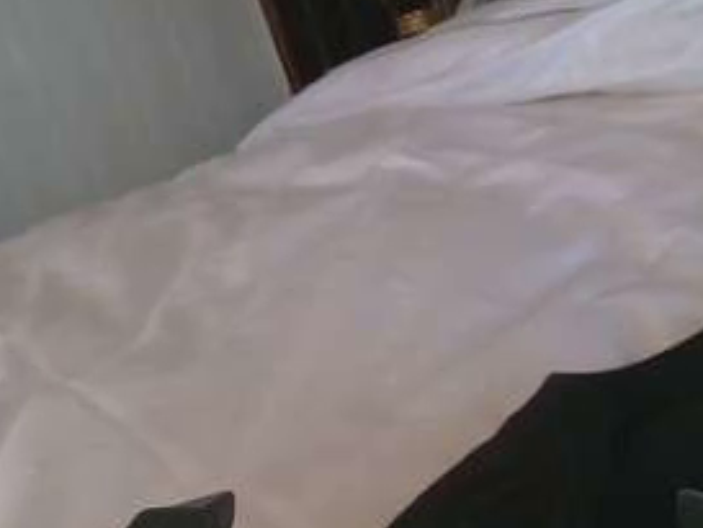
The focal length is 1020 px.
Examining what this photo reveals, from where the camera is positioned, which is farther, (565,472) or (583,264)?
(583,264)

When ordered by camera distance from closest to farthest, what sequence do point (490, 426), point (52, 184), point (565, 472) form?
point (565, 472)
point (490, 426)
point (52, 184)

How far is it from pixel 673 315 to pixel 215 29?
3.372 metres

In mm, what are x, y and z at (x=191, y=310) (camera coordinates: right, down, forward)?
(-114, 33, 737)

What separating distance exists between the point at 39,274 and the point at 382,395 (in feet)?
2.247

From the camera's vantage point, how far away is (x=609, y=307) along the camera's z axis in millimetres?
503

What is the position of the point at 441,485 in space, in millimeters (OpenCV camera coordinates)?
(29, 70, 317)

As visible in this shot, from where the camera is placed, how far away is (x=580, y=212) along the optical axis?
2.240 ft

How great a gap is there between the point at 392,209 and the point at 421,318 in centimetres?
26.3

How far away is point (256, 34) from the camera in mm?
3746

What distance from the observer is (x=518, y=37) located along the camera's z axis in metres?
1.144

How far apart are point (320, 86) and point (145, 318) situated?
89.7cm

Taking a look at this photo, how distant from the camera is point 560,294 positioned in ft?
1.776

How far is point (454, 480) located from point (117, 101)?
11.022 ft

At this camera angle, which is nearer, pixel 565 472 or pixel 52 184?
pixel 565 472

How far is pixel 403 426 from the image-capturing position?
1.432 feet

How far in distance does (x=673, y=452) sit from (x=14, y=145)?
3305 millimetres

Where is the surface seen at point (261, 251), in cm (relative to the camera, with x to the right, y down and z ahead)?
(-7.3, -1.1, 84.0)

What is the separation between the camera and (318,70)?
369.1 cm

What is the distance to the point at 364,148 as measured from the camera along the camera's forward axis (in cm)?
105.2

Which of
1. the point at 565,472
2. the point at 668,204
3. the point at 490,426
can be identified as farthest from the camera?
the point at 668,204

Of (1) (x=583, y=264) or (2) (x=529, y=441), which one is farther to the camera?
(1) (x=583, y=264)

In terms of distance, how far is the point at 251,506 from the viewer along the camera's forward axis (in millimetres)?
411
